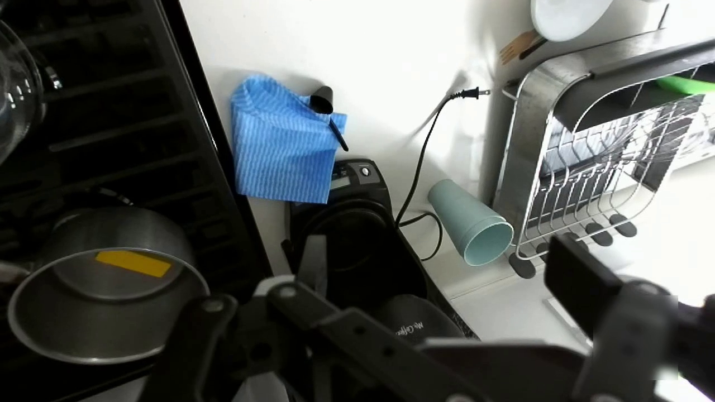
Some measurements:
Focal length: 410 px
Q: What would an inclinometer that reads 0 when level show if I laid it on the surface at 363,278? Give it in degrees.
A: roughly 86°
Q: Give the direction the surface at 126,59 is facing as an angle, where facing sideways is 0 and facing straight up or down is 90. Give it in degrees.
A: roughly 86°
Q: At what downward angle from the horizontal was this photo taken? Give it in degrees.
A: roughly 47°
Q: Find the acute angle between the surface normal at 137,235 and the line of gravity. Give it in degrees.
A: roughly 81°
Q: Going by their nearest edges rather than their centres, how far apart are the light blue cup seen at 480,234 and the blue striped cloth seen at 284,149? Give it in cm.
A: roughly 20.4 centimetres
